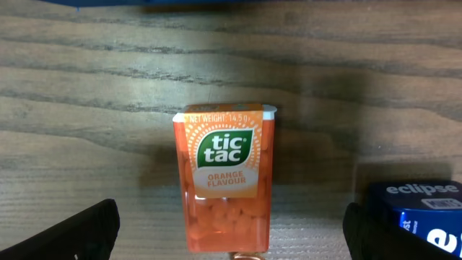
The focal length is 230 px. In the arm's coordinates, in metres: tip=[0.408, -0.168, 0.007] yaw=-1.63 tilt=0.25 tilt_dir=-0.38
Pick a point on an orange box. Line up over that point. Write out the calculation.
Orange box: pixel (224, 174)
Going straight down, the gripper lands at: (226, 216)
Error right in the picture ≈ 0.000 m
Error up in the picture ≈ 0.020 m
Picture right, in the arm's axes = (cos(yaw), sin(yaw)) = (cos(-1.63), sin(-1.63)) = (-0.059, -0.998)
Picture up, in the arm's axes = (-sin(yaw), cos(yaw)) = (0.998, -0.059)
Move = error right × picture right + error up × picture up = 0.000 × (-0.059, -0.998) + 0.020 × (0.998, -0.059) = (0.020, -0.001) m
New position = tip + move = (0.408, -0.168) + (0.020, -0.001) = (0.428, -0.169) m
Distance to move = √(0.020² + (-0.001)²) = 0.02002 m
Lined up already (within 0.02 m)? 0.02002 ≥ 0.02, so no
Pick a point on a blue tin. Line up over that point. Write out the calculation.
Blue tin: pixel (422, 209)
Going straight down, the gripper lands at: (226, 216)
Error right in the picture ≈ 0.073 m
Error up in the picture ≈ 0.009 m
Picture right, in the arm's axes = (cos(yaw), sin(yaw)) = (cos(-1.63), sin(-1.63)) = (-0.059, -0.998)
Picture up, in the arm's axes = (-sin(yaw), cos(yaw)) = (0.998, -0.059)
Move = error right × picture right + error up × picture up = 0.073 × (-0.059, -0.998) + 0.009 × (0.998, -0.059) = (0.005, -0.073) m
New position = tip + move = (0.408, -0.168) + (0.005, -0.073) = (0.413, -0.241) m
Distance to move = √(0.005² + (-0.073)²) = 0.073 m
Lined up already (within 0.02 m)? 0.073 ≥ 0.02, so no
